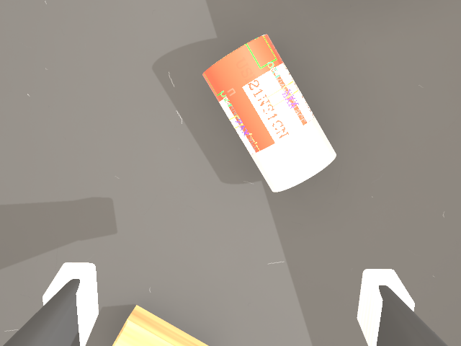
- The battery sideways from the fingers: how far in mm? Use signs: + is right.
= +17
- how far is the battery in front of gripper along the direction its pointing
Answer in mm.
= 78
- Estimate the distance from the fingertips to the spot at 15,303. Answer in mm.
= 181
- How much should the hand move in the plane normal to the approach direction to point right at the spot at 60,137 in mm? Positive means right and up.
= -85, +14
